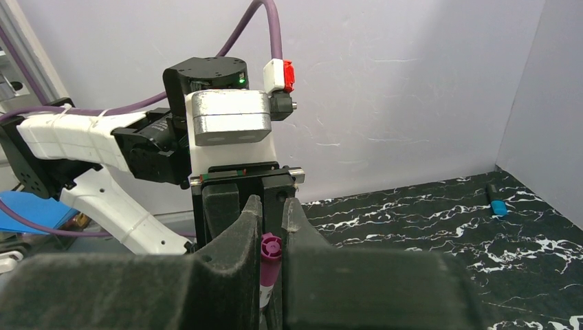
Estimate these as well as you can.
<question>Verify: the spot at (462, 156) has smaller depth from the camera than the spot at (276, 47). True or false?</question>
<answer>False</answer>
<question>Verify: the spot at (20, 236) has smaller depth from the camera than the spot at (95, 316). True or false?</question>
<answer>False</answer>
<question>What depth does the camera see the spot at (346, 229) at? Reply in plain English.</question>
<answer>Approximately 0.682m.</answer>
